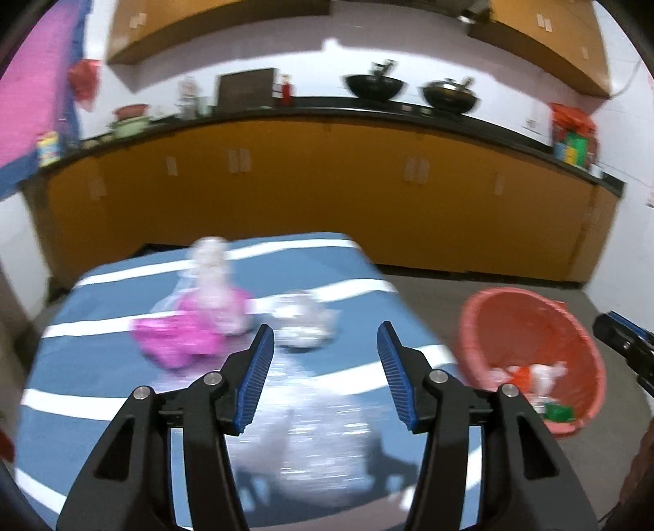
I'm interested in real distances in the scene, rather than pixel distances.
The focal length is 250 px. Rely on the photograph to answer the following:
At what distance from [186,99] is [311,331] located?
5.458 ft

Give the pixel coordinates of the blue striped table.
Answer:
(102,392)

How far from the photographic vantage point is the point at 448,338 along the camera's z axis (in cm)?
91.0

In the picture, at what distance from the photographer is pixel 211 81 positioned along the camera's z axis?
1.256 metres

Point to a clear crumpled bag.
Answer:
(305, 323)

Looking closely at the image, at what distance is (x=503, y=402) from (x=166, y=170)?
144.6 cm

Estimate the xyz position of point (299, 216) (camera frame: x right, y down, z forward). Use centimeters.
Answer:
(-12.7, -22.2, 113.3)

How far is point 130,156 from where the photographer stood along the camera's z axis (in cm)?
102.5

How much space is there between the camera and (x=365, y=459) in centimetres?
15.7

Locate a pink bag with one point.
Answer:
(184,331)

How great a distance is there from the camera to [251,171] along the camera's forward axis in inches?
40.81

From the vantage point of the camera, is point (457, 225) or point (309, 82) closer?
point (457, 225)

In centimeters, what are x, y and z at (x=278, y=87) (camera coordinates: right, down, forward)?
(-29.9, -110.3, 126.2)

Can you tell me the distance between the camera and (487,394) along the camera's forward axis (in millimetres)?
66

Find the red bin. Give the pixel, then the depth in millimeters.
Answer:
(532, 323), 344 millimeters

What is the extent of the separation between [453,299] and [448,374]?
119.2cm

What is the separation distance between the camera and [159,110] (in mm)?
1363

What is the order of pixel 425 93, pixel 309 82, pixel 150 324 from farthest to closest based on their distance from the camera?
1. pixel 309 82
2. pixel 425 93
3. pixel 150 324

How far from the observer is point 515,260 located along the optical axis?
1101 mm

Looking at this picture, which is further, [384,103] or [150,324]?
[384,103]

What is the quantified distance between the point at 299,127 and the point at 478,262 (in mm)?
1069
